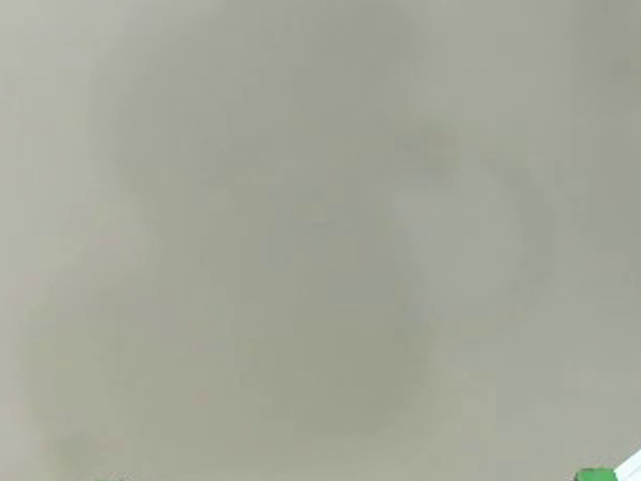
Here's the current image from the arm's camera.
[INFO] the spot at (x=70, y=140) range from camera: 39 centimeters.
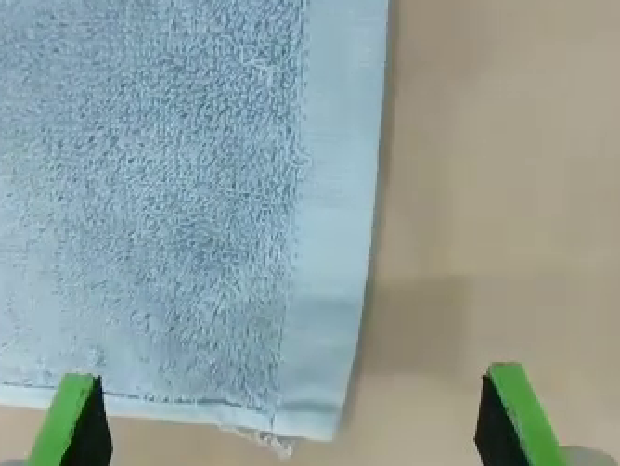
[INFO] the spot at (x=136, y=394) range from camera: 17 centimeters.
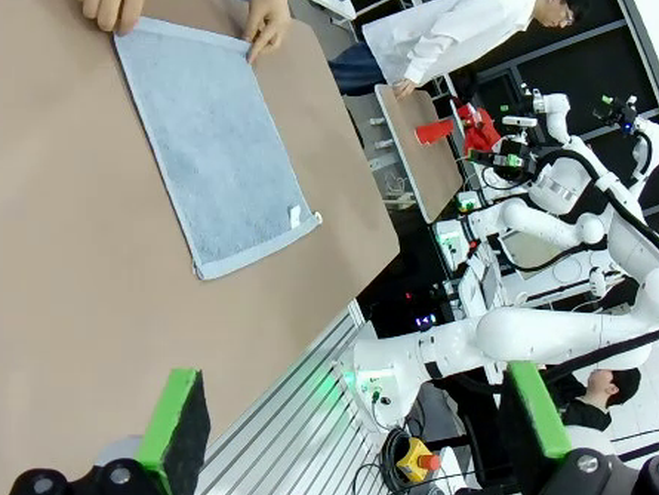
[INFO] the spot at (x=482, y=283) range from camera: 272 centimeters.
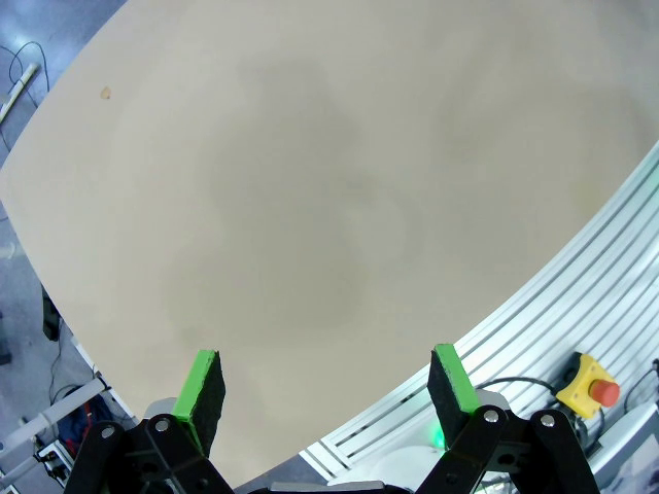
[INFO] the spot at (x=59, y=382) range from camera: 141 centimeters.
